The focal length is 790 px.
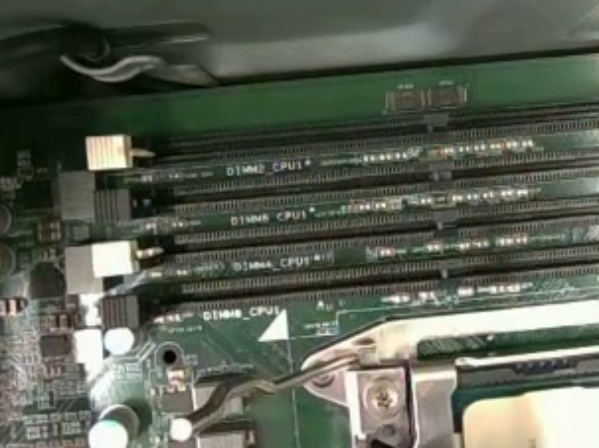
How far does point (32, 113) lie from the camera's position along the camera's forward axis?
171 mm

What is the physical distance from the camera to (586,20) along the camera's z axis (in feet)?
0.458

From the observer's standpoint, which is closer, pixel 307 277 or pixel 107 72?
pixel 107 72

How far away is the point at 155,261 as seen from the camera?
16.2 centimetres

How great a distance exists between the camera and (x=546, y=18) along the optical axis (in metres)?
0.136

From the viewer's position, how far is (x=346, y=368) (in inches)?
6.51

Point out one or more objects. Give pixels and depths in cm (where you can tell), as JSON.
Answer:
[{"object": "thin wire locking lever", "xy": [242, 383]}, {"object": "cpu cover", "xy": [433, 413], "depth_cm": 15.9}]

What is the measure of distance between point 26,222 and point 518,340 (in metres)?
0.107

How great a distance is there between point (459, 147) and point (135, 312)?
73 mm

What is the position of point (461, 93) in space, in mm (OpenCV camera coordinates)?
(35, -28, 164)

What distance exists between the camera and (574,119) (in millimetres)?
161

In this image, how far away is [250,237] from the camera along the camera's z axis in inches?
6.59

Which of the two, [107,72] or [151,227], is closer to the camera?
[107,72]

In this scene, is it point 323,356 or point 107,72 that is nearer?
point 107,72

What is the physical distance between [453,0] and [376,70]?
0.043 m

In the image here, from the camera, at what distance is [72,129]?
0.170 m

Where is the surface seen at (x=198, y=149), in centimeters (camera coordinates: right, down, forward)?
(-2.1, -1.6, 16.7)

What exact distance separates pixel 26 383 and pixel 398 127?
0.314ft
